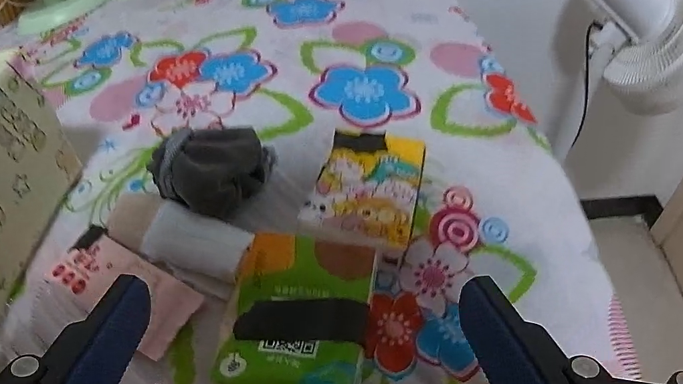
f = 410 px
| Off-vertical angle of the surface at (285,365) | 79 degrees |
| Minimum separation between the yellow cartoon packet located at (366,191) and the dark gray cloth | 3.4 centimetres |
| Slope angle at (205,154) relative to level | 9 degrees |
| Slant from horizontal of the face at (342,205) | 3 degrees |
